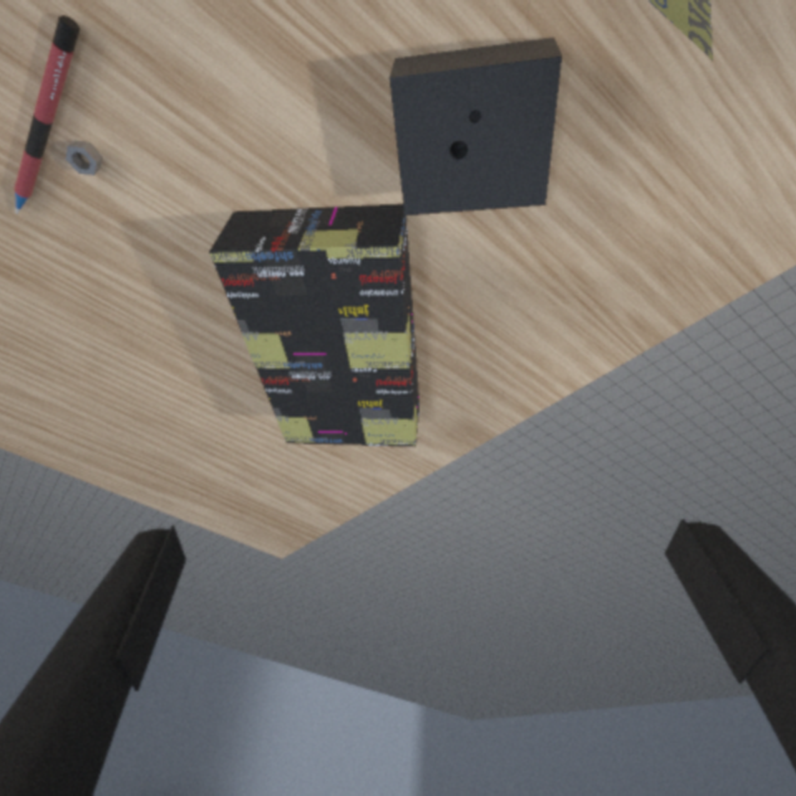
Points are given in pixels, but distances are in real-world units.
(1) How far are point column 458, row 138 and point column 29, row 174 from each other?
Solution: 10.1 inches.
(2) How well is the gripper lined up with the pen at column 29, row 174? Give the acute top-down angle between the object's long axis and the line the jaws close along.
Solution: 50 deg.
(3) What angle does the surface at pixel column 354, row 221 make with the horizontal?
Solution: 90 deg.
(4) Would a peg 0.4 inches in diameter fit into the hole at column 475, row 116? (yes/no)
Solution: No.
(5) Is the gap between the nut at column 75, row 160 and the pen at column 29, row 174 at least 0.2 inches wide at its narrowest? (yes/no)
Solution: Yes.
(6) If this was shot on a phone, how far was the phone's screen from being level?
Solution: 49 deg.
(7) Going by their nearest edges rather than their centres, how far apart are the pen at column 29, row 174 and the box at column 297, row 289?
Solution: 4.0 inches.
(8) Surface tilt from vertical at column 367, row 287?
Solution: 90 deg.
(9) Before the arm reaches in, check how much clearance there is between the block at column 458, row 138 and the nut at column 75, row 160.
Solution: 7.0 inches.
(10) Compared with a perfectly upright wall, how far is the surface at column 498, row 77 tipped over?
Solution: 90 deg.
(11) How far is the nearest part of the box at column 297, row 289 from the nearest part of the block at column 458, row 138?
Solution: 0.3 inches.
